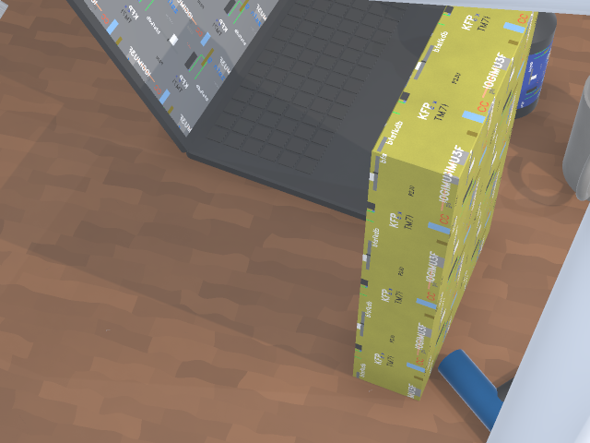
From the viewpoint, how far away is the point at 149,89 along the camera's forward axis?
1093mm

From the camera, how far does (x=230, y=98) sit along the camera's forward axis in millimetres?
1168

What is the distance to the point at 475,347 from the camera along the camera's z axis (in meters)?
1.009

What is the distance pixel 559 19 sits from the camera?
1255 millimetres

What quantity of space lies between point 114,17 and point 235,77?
163 mm

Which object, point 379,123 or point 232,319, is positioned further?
point 379,123

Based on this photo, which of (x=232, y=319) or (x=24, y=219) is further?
(x=24, y=219)

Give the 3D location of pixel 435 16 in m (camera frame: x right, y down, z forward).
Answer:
(0.148, -0.216, 1.240)

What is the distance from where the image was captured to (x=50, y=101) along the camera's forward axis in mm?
1180

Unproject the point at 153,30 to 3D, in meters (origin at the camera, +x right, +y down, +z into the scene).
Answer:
(-0.132, -0.178, 1.100)

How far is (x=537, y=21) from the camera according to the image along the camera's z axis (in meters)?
1.083

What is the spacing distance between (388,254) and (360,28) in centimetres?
44.9

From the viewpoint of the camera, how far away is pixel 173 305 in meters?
1.034

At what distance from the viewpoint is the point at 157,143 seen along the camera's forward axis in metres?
1.147

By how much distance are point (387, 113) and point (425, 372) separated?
0.309m

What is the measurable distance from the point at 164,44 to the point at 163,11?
32 millimetres

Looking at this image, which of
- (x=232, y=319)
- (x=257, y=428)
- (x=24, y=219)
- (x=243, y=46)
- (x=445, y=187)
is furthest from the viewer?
(x=243, y=46)
